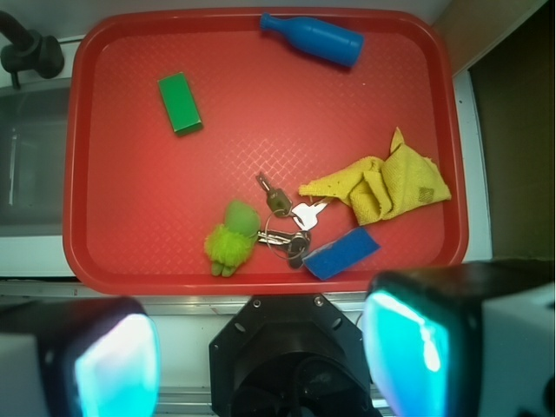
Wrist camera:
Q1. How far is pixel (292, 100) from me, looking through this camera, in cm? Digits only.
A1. 31.6

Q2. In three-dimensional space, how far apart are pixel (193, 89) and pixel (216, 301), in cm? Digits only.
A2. 23.4

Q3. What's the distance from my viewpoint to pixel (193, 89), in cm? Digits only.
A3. 31.6

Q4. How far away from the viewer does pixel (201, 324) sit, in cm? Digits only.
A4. 30.5

